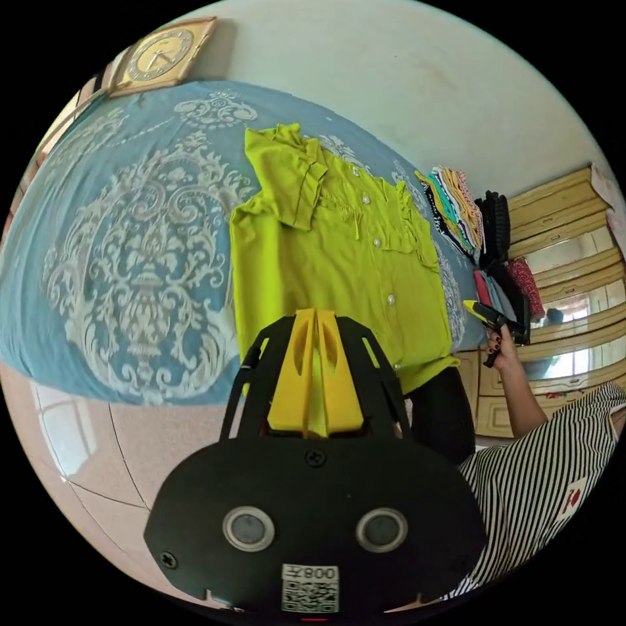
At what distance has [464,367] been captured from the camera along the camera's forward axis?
5.516 ft

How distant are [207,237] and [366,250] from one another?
0.39 m

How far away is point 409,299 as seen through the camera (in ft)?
1.74

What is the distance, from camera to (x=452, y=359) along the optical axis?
0.58 meters

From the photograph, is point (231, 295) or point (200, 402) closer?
point (200, 402)

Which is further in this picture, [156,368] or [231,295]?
[231,295]

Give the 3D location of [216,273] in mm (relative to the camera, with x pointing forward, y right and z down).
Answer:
(297, -169, -70)

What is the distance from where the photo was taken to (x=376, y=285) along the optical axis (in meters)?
0.47

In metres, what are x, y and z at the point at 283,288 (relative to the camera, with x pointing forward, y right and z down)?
(0.324, -0.052, -0.043)

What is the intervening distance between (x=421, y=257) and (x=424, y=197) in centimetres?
65.3

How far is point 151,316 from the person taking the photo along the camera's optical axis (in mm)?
228

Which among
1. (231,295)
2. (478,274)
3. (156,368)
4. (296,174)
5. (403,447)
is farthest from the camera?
(478,274)

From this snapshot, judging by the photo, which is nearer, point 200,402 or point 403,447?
point 403,447

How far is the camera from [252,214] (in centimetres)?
32.5

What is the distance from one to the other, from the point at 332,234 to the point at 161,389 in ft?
1.53

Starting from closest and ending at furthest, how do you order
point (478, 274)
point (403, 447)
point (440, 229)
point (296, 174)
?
point (403, 447) < point (296, 174) < point (440, 229) < point (478, 274)

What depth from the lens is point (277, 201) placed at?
0.34 metres

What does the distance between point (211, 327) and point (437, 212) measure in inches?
51.67

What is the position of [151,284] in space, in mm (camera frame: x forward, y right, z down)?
(236, -268, -50)

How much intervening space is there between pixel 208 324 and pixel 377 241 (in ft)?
1.62

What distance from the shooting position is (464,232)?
0.84m

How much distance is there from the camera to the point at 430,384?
58.5 cm

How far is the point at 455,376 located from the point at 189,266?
0.91 meters
